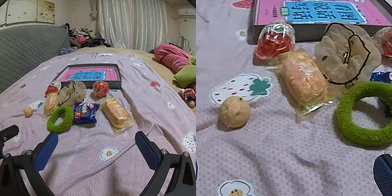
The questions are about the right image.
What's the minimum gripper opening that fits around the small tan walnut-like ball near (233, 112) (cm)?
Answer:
3.4cm.
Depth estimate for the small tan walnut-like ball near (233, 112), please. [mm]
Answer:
219mm.
